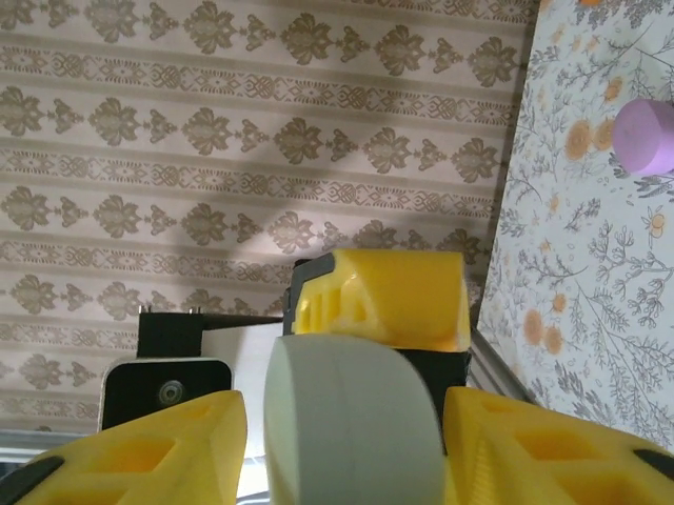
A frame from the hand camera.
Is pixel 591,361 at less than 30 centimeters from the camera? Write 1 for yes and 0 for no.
0
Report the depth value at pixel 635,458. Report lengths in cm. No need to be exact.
The depth is 6 centimeters.
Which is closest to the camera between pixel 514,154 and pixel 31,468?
Pixel 31,468 sits closer.
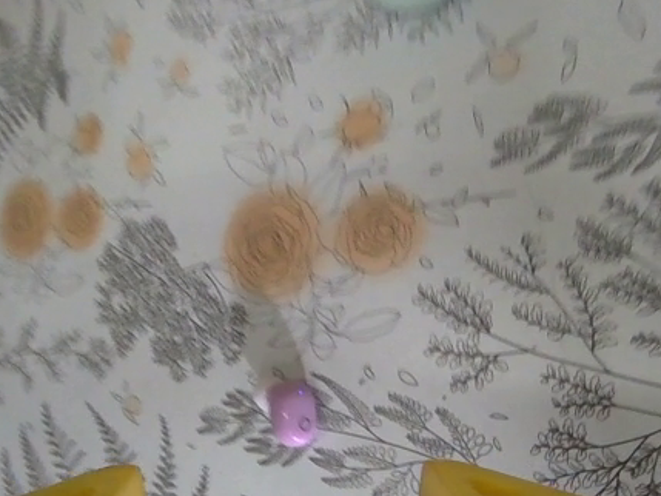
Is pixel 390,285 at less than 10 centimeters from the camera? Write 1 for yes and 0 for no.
0
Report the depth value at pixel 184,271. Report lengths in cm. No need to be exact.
The depth is 24 centimeters.
